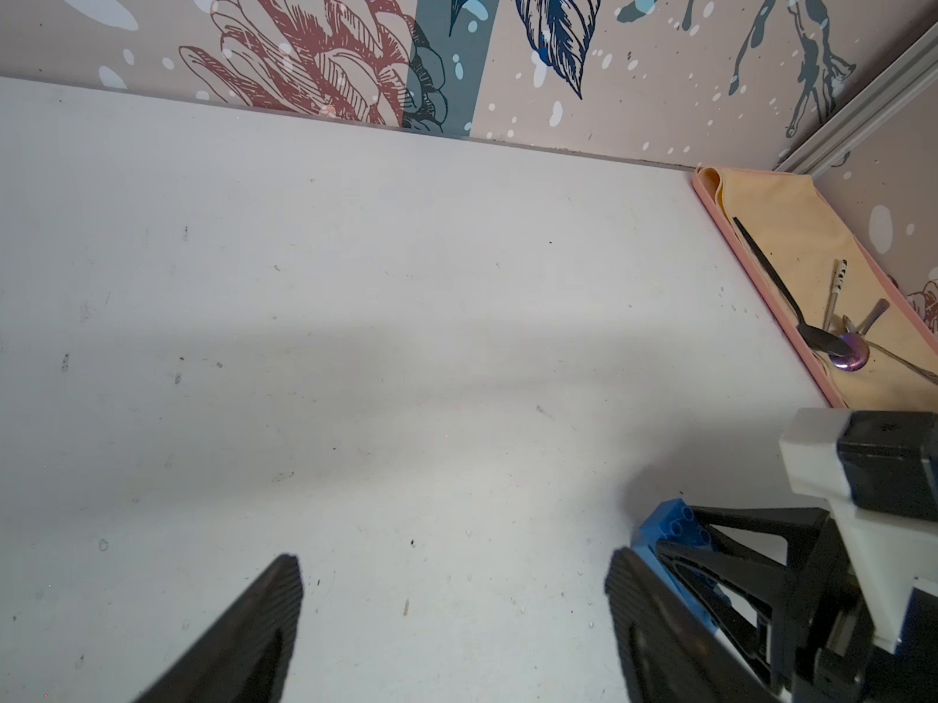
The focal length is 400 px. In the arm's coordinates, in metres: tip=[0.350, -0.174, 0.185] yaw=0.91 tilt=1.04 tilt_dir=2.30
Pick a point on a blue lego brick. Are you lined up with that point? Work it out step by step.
Blue lego brick: at (673, 525)
Where the gripper would land if lowered straight down: (368, 585)
Gap right in the picture: about 0.186 m
Gap up in the picture: about 0.031 m
Picture right, in the arm's axes = (cos(yaw), sin(yaw)) = (cos(0.91), sin(0.91)) = (0.614, 0.790)
Picture up, in the arm's axes = (-sin(yaw), cos(yaw)) = (-0.790, 0.614)
Move = gap right * picture right + gap up * picture up = 0.186 * (0.614, 0.790) + 0.031 * (-0.790, 0.614) = (0.090, 0.166) m
Target = tip + move = (0.350, -0.174) + (0.090, 0.166) = (0.440, -0.008) m
Distance to move = sqrt(0.090^2 + 0.166^2) = 0.189 m
Lined up (within 0.02 m)? 0.189 >= 0.02, so no
